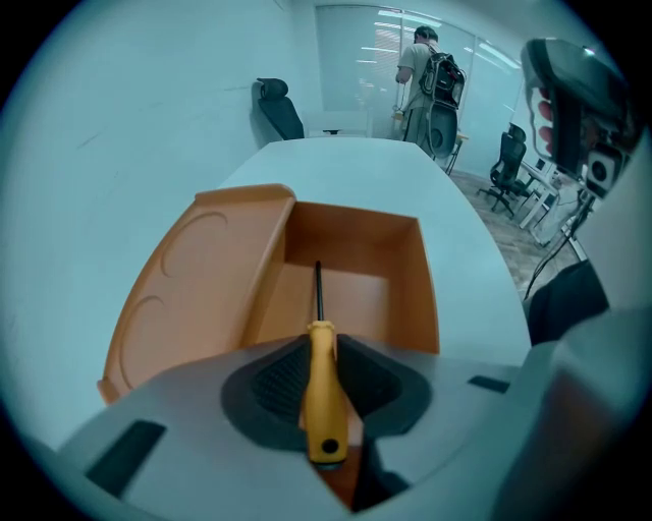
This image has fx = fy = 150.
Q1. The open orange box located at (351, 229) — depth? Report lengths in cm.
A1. 16 cm

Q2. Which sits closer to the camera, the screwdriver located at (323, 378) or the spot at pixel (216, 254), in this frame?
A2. the screwdriver located at (323, 378)

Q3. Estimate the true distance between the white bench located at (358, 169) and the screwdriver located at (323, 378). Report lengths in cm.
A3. 38 cm

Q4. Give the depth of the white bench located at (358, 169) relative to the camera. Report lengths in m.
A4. 0.32 m

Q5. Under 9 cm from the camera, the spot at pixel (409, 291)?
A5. no

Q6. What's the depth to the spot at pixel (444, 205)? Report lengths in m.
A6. 0.24 m

